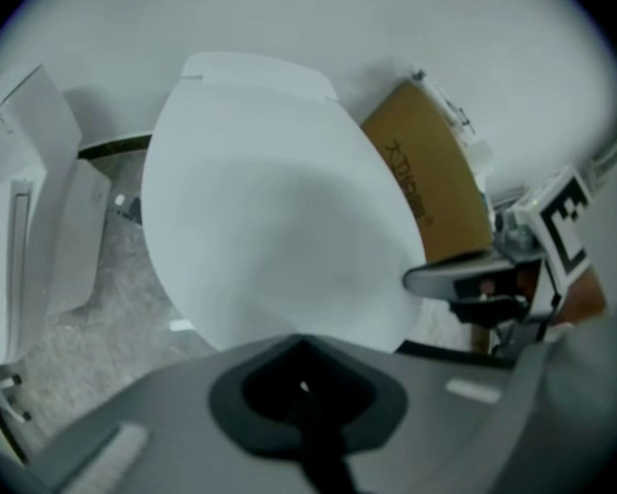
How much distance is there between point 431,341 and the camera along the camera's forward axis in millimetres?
1186

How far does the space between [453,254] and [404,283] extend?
0.453 meters

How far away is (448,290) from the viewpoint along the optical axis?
0.118 m

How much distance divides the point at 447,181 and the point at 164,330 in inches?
44.13

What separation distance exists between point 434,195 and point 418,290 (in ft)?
1.666

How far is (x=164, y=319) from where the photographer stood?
46.1 centimetres

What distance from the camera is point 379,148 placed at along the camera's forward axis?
645mm

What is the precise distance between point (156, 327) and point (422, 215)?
1.061m

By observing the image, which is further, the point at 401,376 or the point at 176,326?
the point at 176,326

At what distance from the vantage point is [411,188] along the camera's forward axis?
0.546 metres

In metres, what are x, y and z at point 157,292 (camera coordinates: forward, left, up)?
(0.469, 0.565, -0.165)

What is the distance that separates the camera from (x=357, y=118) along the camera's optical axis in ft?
2.258

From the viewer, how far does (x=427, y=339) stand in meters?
1.151

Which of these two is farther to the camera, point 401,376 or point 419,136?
point 419,136

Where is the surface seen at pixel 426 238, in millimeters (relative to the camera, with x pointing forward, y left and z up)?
(515, -417, 32)

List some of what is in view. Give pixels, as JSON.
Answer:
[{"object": "wall", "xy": [388, 16]}]

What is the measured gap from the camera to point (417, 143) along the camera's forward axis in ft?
1.614
